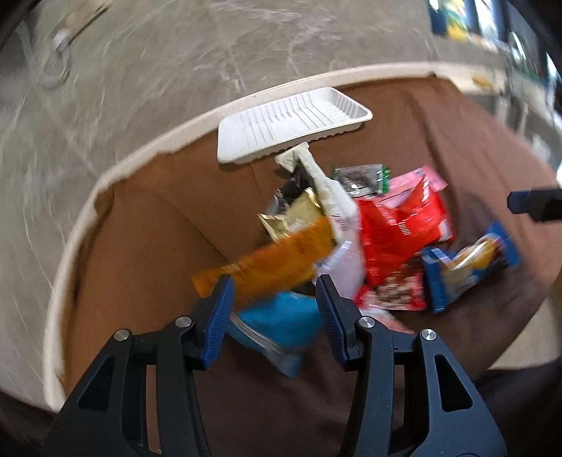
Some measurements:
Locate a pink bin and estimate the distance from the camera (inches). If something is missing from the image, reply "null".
null
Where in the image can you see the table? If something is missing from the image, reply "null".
147,246
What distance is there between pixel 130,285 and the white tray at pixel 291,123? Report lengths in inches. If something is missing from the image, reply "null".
16.1 inches.
